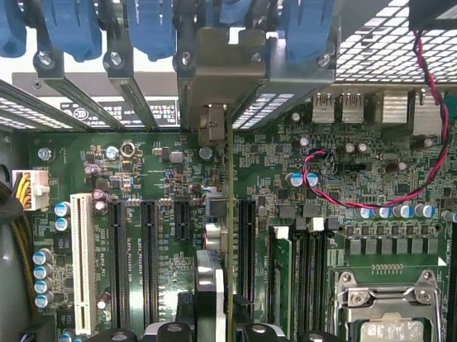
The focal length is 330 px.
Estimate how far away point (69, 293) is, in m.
0.21
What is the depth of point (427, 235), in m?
0.21
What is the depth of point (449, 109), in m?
0.20
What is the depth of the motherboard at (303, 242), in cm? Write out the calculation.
Real size: about 27.2 cm
Endpoints: (34, 228), (449, 250)
Size in pixels = sqrt((449 - 34)^2 + (250 - 228)^2) = 416 px
Distance = focal length * real size / size in pixels = 330 * 27.2 / 416 = 21.6 cm
